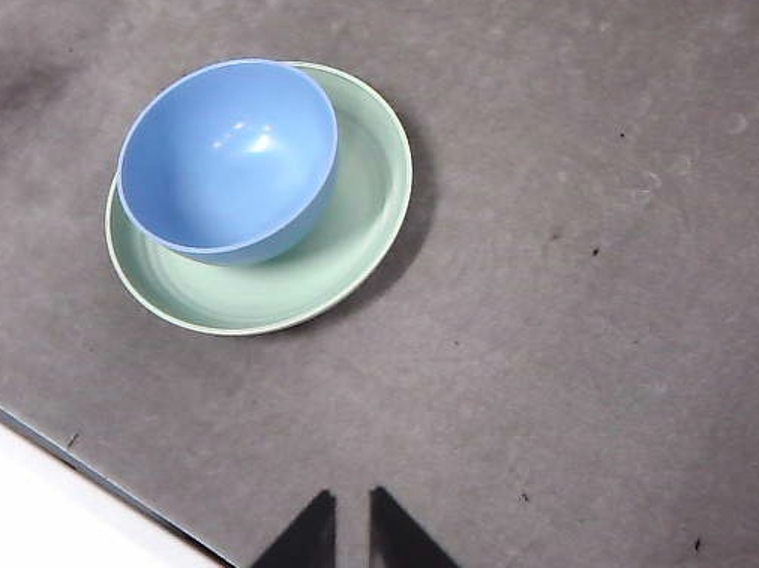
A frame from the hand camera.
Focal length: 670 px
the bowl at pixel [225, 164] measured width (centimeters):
12.8
